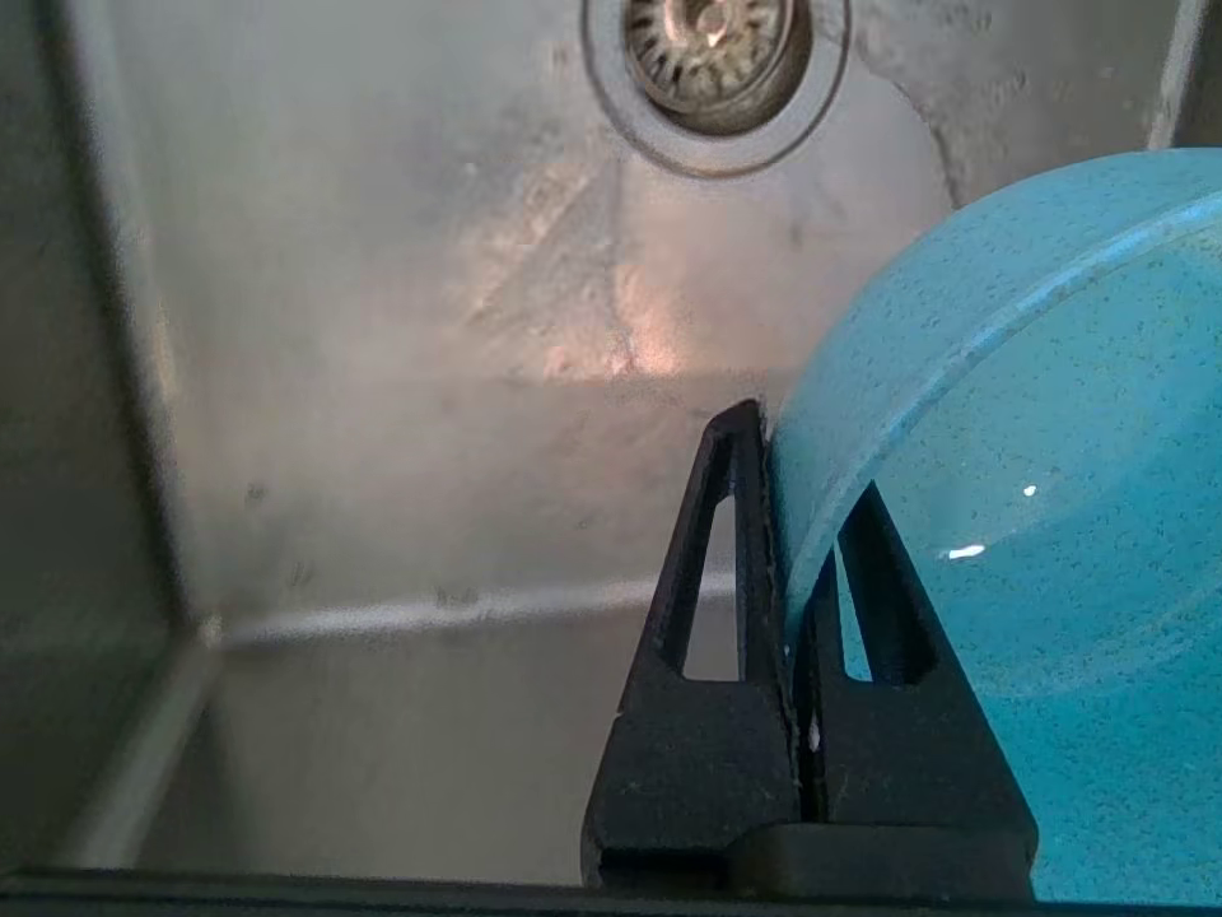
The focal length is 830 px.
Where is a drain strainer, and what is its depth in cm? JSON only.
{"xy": [717, 52], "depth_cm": 35.2}
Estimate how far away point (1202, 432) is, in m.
0.169
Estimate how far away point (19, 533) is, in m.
0.250
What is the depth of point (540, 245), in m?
0.364
